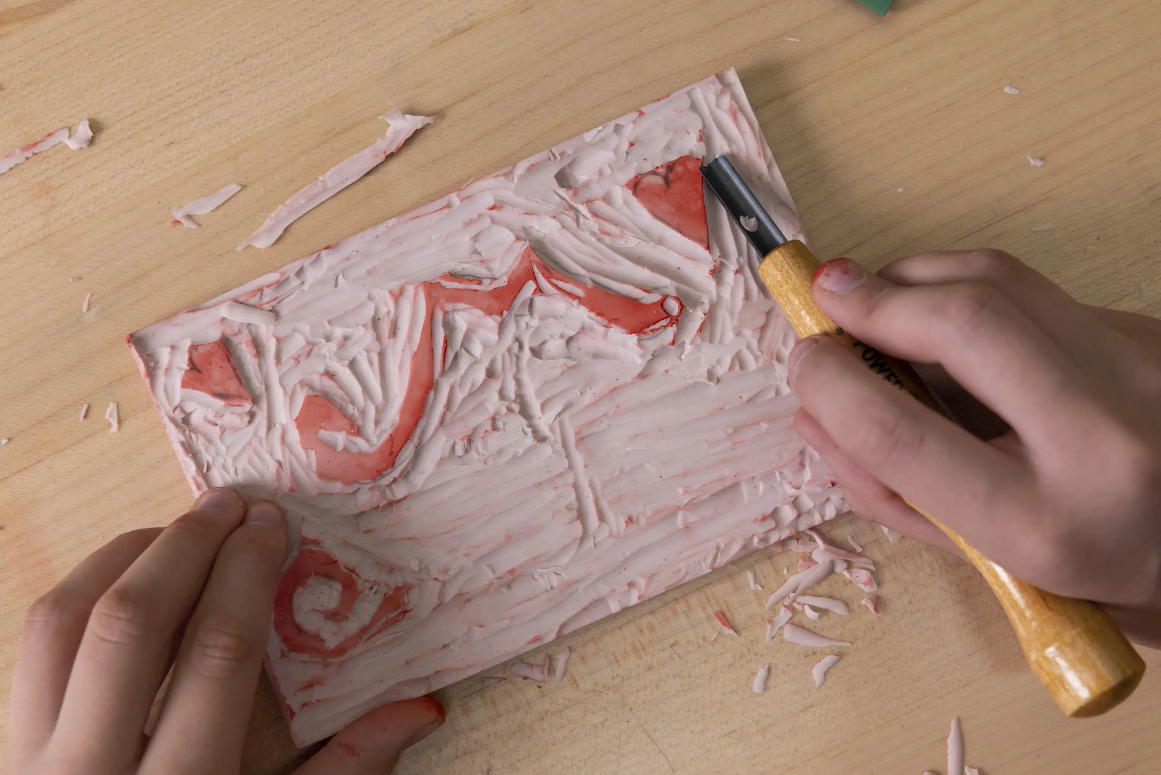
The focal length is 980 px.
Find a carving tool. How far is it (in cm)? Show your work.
Pixel: (1031, 611)
Endpoints: (711, 160), (1114, 704)
Span in pixels = √((1114 − 711)² + (704 − 160)²) = 677 px
Physical span ≈ 16.5 cm
Distance from the camera = focal length × physical span ÷ span in pixels = 980 × 16.5 ÷ 677 = 23.9 cm
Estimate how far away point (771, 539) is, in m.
0.31
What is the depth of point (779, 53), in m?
0.32
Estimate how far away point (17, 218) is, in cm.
32.1
